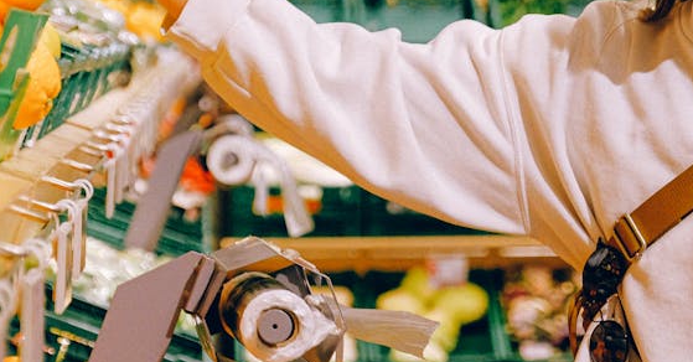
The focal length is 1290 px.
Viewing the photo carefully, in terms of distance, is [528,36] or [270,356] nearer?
[270,356]

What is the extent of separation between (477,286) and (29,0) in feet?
11.7

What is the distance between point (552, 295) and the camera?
15.0ft

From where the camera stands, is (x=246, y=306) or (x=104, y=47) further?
(x=104, y=47)

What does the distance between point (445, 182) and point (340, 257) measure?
2993mm

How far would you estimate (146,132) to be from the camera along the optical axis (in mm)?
2432

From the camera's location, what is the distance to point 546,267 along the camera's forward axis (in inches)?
184

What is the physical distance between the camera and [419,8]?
465cm

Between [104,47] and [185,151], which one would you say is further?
[185,151]

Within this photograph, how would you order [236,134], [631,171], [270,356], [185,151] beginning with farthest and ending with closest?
1. [236,134]
2. [185,151]
3. [631,171]
4. [270,356]

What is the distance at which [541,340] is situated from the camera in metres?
4.43

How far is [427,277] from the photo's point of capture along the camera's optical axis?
4597 millimetres

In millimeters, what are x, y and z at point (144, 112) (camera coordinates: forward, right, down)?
(2205, -334, -116)

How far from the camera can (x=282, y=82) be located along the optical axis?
156cm

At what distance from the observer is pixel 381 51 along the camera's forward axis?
64.7 inches

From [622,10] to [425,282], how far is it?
2.94 metres

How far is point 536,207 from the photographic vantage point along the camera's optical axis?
168cm

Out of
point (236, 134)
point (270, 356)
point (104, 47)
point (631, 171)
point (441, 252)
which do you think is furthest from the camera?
point (441, 252)

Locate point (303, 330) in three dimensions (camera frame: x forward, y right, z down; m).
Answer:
(1.24, -0.04, 0.14)

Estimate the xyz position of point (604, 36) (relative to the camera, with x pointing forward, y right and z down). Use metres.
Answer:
(1.68, 0.34, -0.19)

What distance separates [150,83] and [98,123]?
1.03 meters

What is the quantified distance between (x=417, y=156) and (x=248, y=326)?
50 centimetres

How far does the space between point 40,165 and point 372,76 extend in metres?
0.58
